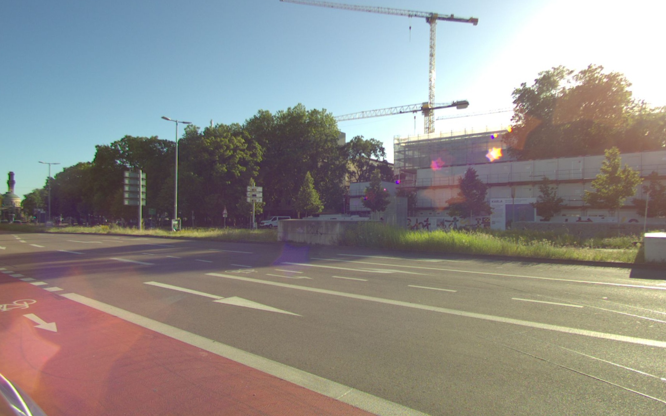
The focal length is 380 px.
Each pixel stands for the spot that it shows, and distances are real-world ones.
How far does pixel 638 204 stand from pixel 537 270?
117ft

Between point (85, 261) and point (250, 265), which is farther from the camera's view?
point (85, 261)

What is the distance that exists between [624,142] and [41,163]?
235 feet

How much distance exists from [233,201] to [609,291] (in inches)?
2612

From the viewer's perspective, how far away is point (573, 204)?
141ft

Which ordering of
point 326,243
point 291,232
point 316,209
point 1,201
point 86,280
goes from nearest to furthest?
point 86,280 < point 326,243 < point 291,232 < point 316,209 < point 1,201

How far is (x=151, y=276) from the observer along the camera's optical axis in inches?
380

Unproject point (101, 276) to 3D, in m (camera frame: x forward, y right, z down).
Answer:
(9.64, -5.90, 1.70)

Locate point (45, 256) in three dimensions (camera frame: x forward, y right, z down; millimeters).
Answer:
(15198, -11578, 1899)

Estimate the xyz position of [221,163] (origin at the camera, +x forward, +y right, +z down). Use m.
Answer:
(62.80, -18.45, -7.06)

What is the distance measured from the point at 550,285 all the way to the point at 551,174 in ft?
140

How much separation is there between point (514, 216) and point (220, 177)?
42.1m

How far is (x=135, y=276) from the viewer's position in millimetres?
9633

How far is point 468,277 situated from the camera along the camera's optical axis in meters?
8.74

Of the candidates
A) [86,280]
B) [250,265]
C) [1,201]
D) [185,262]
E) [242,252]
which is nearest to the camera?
[86,280]

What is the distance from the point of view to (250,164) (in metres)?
65.9

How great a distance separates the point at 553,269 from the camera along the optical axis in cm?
971

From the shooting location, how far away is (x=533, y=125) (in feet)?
181

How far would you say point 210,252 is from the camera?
15564mm

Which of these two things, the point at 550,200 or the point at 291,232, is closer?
the point at 291,232

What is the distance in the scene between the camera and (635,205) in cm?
3971

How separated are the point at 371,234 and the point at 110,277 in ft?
30.8

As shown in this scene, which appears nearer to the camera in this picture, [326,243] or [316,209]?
[326,243]
